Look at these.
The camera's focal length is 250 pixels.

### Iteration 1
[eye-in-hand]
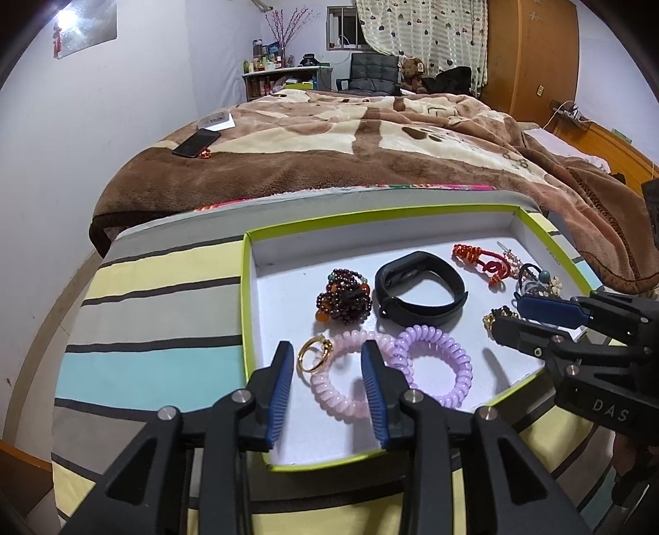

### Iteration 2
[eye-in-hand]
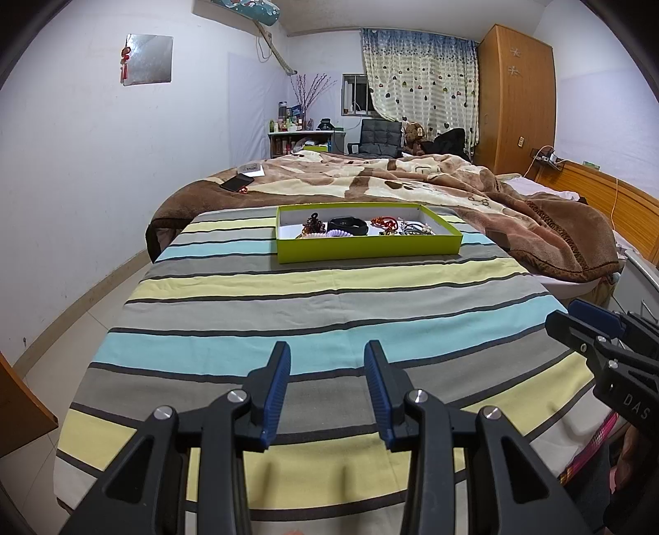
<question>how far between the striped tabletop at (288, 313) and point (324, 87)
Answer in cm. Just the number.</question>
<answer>303.8</answer>
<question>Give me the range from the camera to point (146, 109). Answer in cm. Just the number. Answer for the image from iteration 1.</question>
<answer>93.2</answer>
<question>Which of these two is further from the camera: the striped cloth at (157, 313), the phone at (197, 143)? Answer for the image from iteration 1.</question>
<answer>phone</answer>
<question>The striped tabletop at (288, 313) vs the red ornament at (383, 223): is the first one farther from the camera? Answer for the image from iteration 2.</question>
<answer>no</answer>
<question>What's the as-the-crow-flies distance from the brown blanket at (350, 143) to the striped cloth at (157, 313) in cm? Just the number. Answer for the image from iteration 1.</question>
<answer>57.6</answer>
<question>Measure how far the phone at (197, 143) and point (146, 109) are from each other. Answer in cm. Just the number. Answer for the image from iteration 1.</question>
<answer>100.1</answer>
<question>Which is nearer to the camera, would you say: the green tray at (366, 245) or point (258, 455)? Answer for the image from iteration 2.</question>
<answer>point (258, 455)</answer>
